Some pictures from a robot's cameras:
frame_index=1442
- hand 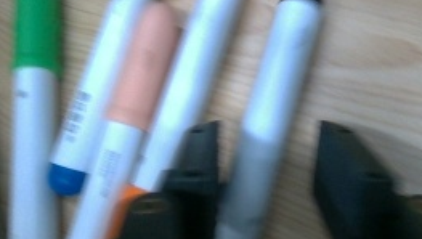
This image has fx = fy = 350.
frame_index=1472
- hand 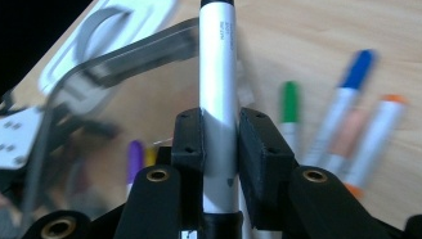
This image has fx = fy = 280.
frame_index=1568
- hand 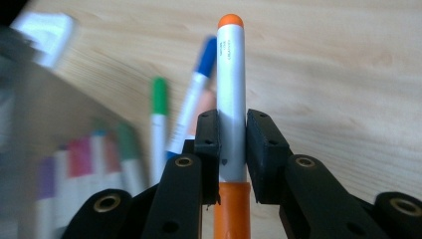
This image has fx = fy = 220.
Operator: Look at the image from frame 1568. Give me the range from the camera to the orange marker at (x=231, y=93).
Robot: 4.2 inches
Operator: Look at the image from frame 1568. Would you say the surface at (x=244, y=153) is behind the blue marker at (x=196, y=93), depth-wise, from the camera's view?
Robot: no
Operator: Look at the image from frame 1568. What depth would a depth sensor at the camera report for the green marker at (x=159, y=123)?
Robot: 8.4 inches
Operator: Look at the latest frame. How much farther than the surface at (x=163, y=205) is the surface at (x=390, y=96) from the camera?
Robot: 4.2 inches
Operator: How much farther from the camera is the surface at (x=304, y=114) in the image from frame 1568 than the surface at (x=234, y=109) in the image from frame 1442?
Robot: 2.3 inches
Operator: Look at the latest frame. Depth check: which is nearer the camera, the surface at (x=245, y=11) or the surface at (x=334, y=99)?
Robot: the surface at (x=334, y=99)
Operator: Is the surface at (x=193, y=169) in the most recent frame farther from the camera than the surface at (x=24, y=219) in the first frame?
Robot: no
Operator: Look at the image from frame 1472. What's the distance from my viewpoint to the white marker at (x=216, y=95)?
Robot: 4.3 inches
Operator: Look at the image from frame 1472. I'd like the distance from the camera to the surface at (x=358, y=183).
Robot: 8.8 inches
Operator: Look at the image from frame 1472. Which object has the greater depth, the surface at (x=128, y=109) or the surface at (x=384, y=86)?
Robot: the surface at (x=128, y=109)
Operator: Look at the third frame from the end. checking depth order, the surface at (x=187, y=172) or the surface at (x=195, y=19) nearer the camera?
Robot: the surface at (x=187, y=172)
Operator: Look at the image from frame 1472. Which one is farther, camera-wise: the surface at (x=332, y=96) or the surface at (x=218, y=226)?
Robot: the surface at (x=332, y=96)
